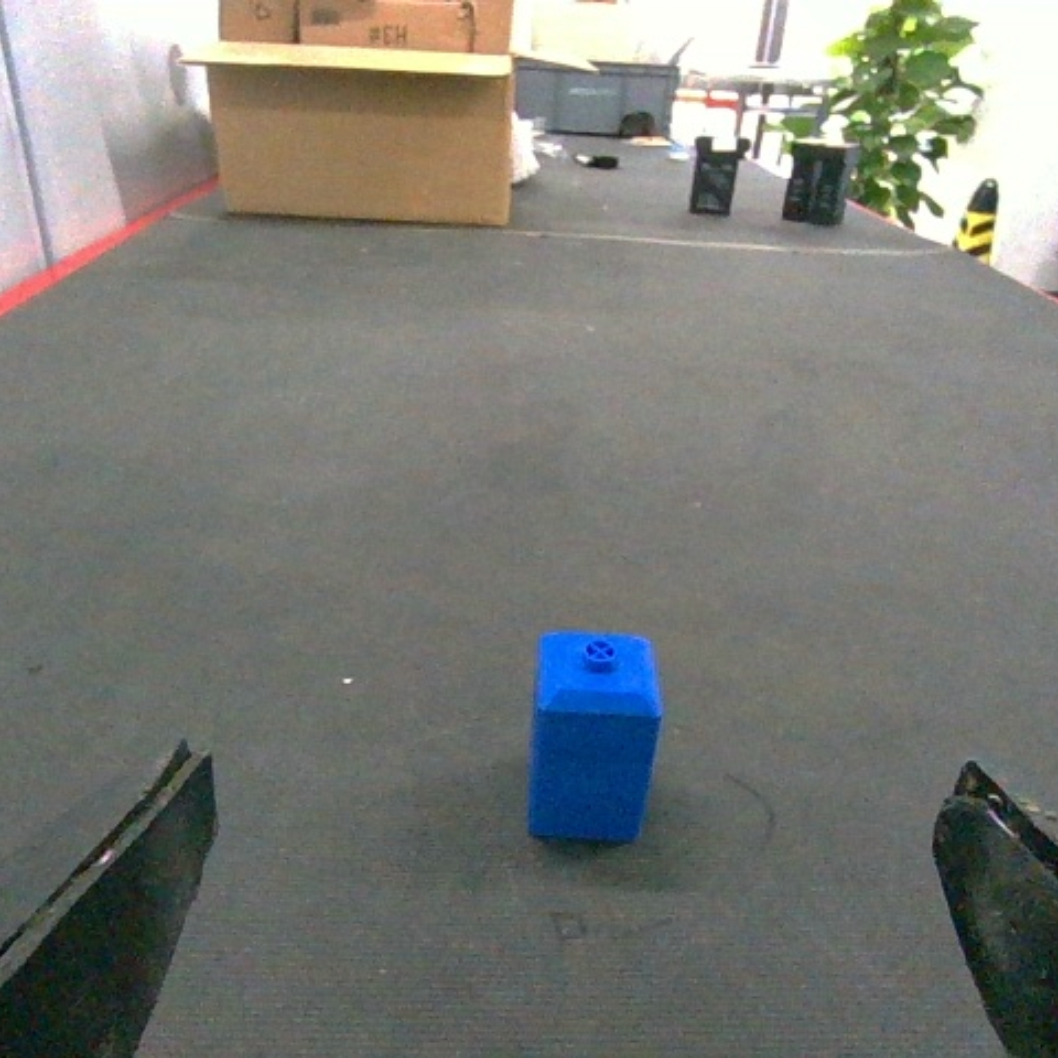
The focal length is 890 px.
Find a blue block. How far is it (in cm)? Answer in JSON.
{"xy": [596, 721], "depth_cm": 31.6}
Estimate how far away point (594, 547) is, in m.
0.549
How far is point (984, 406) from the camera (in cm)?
81.1
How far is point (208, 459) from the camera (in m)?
0.636
